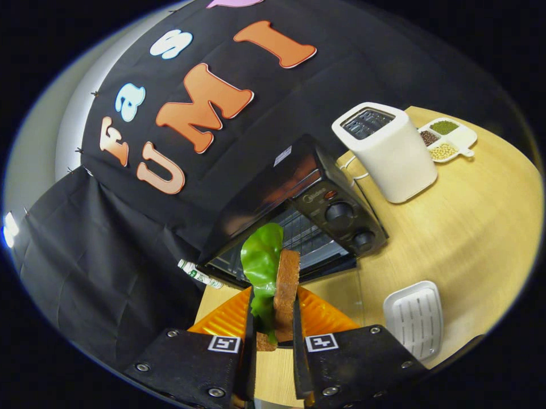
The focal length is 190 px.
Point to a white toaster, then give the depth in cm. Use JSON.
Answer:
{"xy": [391, 150], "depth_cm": 22.0}

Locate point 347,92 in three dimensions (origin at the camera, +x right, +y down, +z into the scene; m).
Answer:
(0.241, -0.422, 0.467)

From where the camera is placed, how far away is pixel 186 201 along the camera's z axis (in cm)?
86.9

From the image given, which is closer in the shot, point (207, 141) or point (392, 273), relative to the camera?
point (392, 273)

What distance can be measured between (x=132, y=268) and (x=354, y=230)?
108.1cm

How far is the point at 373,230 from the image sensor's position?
0.735ft

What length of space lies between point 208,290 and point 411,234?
29.67 inches

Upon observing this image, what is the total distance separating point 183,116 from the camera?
57.6cm

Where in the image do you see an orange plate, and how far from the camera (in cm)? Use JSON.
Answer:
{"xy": [325, 315], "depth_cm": 8.9}

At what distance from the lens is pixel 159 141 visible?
65.3cm

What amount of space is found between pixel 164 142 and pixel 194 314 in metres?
1.068

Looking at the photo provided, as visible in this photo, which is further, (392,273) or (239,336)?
(392,273)

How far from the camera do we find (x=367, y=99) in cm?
46.6

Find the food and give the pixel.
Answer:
(274, 284)

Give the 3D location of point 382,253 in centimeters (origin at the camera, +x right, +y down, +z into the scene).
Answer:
(18.8, 9.4, 26.9)

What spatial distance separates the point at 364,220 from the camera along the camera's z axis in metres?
0.212

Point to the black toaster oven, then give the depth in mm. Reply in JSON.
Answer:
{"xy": [311, 210], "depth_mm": 211}

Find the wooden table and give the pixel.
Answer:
(470, 227)

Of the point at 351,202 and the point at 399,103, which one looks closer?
the point at 351,202

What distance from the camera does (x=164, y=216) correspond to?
96.0cm

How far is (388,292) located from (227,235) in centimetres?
28.8

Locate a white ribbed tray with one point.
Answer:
[413,318]

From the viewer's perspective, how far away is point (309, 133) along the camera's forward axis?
585 mm
